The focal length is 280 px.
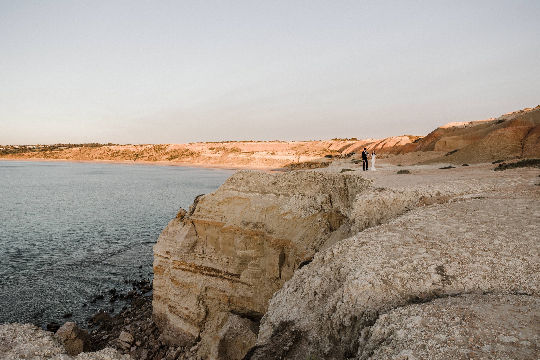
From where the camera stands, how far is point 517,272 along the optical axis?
416cm

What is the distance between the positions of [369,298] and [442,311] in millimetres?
952

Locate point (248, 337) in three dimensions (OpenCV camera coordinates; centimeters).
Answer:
(-76, 565, 1016)

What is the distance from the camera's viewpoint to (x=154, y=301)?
567 inches

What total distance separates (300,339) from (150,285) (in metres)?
17.1

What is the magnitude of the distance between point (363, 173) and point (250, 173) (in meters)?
5.88

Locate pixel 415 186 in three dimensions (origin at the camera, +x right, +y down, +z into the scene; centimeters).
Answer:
(510, 23, 993)

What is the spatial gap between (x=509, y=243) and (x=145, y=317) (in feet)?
53.6

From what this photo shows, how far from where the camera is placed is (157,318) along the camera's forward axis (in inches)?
564

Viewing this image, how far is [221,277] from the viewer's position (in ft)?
42.4

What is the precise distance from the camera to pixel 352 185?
11.6 metres

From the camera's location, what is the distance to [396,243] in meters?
5.27

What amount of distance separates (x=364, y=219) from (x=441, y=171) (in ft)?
43.4

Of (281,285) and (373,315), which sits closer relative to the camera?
(373,315)

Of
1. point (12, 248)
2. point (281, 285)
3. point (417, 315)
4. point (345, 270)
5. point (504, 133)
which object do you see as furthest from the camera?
point (504, 133)

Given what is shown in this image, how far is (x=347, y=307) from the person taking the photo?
14.0 ft

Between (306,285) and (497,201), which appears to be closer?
(306,285)

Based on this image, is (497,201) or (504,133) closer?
(497,201)

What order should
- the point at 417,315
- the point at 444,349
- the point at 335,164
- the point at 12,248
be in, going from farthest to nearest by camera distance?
the point at 335,164, the point at 12,248, the point at 417,315, the point at 444,349

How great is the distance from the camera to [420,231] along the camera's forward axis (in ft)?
18.9

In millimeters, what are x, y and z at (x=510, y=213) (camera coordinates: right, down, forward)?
(5486, 763, 6449)

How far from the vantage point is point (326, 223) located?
11477mm

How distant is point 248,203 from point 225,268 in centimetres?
315
